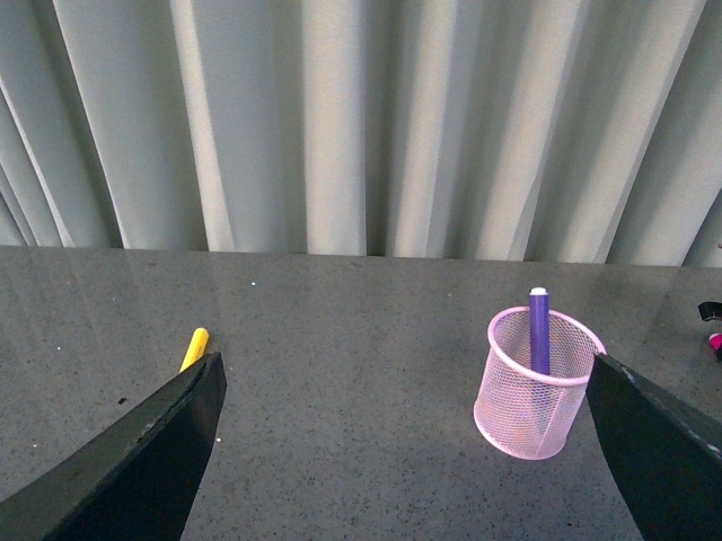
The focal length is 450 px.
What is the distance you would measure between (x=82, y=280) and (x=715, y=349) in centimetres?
77.2

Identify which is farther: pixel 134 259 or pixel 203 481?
pixel 134 259

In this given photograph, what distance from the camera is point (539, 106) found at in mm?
540

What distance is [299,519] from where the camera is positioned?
32.1cm

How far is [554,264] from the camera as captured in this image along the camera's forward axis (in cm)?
66.8

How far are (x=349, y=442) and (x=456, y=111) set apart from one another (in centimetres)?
40.9

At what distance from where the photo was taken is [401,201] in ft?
2.054

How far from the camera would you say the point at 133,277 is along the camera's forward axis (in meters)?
0.588

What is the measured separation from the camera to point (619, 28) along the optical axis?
52.6cm

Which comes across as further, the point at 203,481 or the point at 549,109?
the point at 549,109

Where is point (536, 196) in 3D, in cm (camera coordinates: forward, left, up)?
(60.8, -23.8, 10.9)

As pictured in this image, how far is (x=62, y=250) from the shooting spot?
64.4 centimetres

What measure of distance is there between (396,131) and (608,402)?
1.792 ft

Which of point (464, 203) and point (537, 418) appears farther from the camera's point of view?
point (464, 203)

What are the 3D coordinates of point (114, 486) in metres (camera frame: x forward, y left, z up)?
(0.063, 0.035, -0.029)

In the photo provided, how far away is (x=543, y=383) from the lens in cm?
32.1

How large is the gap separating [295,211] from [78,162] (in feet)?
0.967

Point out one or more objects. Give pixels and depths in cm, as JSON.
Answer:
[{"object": "pale curtain", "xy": [340, 113], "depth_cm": 54.4}, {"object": "yellow pen", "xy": [194, 348], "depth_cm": 45.3}]
